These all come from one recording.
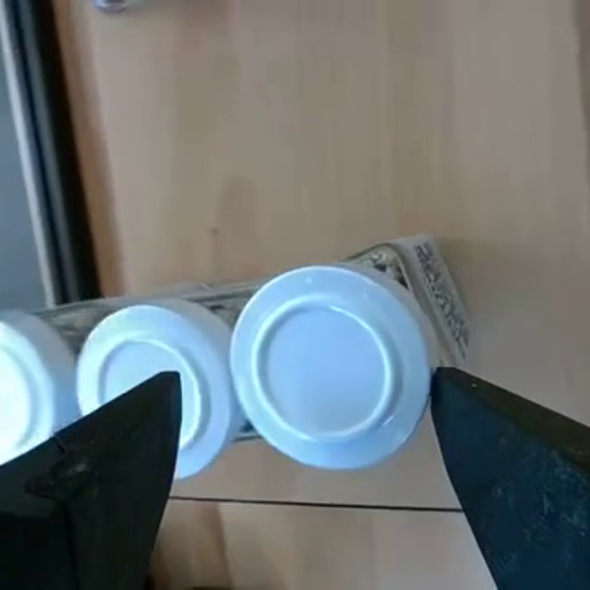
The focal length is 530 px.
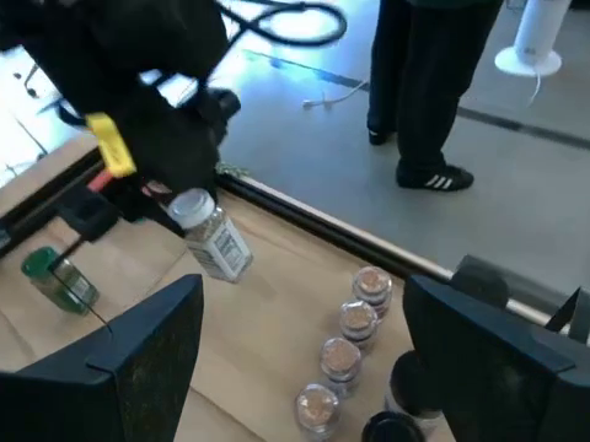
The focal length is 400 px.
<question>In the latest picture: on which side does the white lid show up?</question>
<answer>left</answer>
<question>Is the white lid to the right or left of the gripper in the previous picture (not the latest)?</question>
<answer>left</answer>
